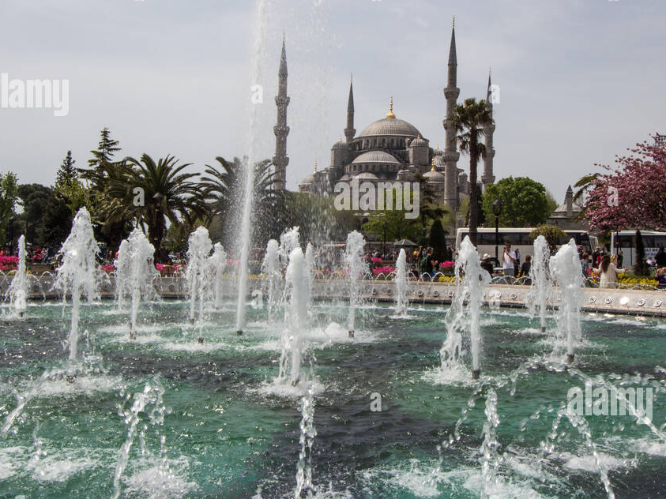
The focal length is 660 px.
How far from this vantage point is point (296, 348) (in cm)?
789

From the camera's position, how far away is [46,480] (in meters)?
4.99

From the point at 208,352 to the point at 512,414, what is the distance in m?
5.30

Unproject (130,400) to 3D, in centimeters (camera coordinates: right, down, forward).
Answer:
(-216, 162, 733)

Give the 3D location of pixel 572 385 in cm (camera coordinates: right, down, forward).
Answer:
(294, 167, 799)

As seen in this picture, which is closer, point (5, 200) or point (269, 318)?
point (269, 318)

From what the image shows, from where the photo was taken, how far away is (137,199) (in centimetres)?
3026

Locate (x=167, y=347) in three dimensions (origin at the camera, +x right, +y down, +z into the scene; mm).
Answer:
(-2628, 1571, 10864)

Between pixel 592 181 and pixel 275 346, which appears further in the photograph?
pixel 592 181

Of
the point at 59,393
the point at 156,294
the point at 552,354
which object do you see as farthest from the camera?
the point at 156,294

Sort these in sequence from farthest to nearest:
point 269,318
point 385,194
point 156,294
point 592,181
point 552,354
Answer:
point 385,194, point 592,181, point 156,294, point 269,318, point 552,354

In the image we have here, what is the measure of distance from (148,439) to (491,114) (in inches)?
1159

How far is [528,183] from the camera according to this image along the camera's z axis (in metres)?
70.7

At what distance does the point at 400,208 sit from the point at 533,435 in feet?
196

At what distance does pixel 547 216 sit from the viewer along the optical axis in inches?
2900

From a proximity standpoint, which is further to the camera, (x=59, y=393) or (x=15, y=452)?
(x=59, y=393)

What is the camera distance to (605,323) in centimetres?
1432

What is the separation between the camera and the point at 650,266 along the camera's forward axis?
28145mm

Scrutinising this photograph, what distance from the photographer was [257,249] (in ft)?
138

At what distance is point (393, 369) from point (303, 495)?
15.1ft

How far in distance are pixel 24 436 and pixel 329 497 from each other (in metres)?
3.05

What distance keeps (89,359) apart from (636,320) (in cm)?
1155

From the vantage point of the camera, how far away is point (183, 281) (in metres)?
21.3
